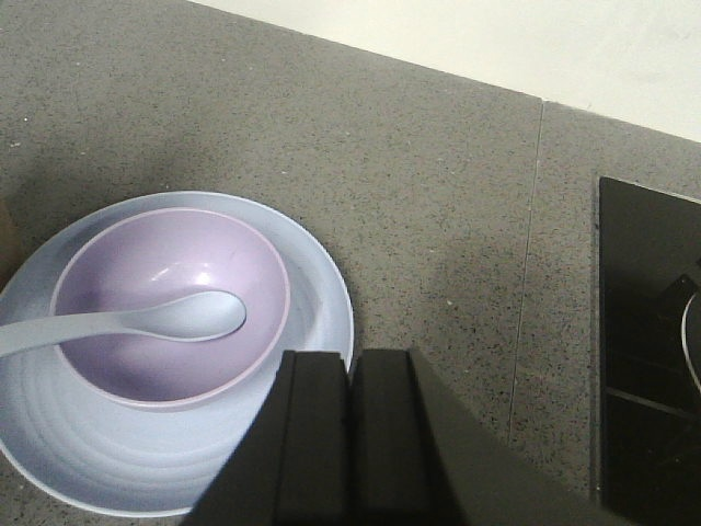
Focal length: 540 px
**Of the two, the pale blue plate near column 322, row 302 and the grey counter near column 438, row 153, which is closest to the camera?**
The pale blue plate.

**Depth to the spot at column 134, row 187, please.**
Approximately 44.8 cm.

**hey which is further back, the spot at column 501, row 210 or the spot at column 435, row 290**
The spot at column 501, row 210.

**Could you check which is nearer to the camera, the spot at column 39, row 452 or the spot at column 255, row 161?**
The spot at column 39, row 452.

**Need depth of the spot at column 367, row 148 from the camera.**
Approximately 51.1 cm.

